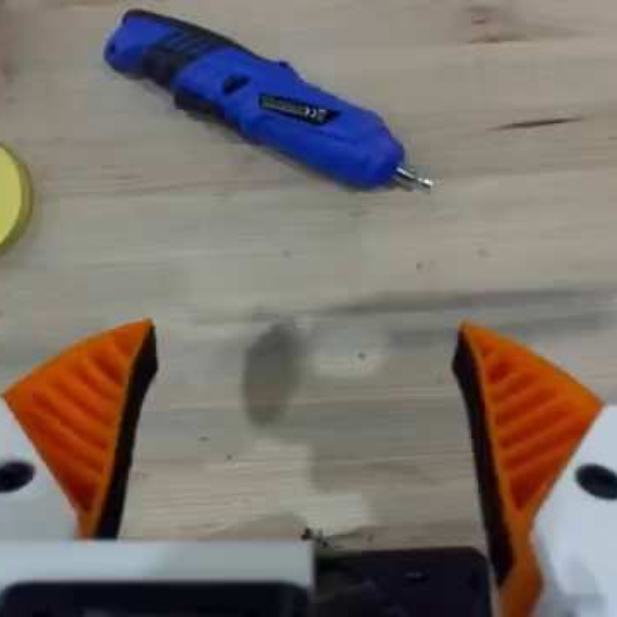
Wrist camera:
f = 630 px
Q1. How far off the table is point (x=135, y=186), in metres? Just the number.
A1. 0.000

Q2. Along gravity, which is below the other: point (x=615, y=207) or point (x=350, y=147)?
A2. point (x=615, y=207)

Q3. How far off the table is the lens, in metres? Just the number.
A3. 0.425

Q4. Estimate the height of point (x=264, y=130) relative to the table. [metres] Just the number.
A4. 0.034

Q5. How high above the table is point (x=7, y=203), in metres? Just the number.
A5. 0.015

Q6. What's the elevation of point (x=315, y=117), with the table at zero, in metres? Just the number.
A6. 0.042

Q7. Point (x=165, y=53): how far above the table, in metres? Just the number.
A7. 0.032

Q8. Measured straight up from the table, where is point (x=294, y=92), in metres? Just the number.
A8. 0.038

